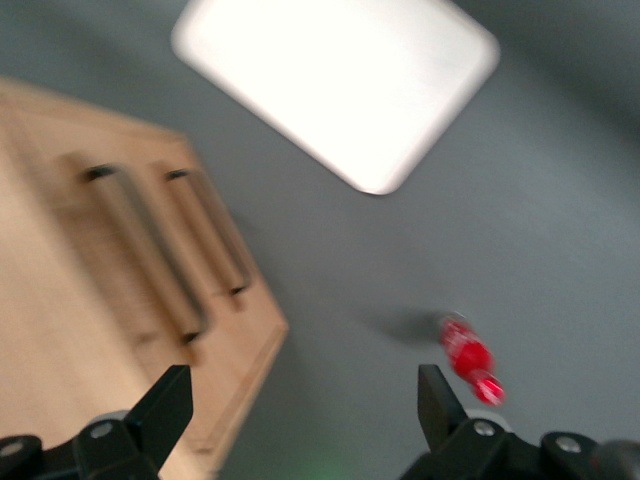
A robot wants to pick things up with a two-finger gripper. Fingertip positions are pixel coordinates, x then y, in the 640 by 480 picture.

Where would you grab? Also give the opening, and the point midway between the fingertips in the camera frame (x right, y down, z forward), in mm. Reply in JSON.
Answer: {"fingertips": [[459, 392], [503, 369]], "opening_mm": 57, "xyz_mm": [183, 164, 447]}

